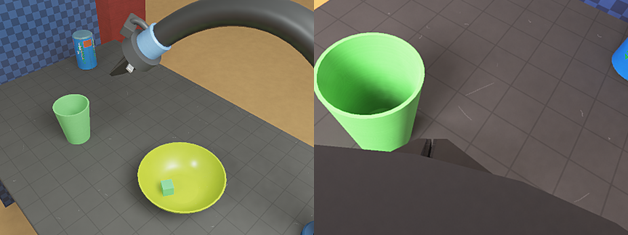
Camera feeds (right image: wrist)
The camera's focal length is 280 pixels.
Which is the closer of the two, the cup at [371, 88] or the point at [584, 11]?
Looks like the cup at [371, 88].
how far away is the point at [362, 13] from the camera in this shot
39.3 cm.
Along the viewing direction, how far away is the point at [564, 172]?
The depth is 32.1 cm.
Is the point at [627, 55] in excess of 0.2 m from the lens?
Yes
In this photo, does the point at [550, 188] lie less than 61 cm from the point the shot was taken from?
Yes
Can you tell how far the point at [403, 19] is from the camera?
The camera is 39.8 cm from the point at [403, 19].
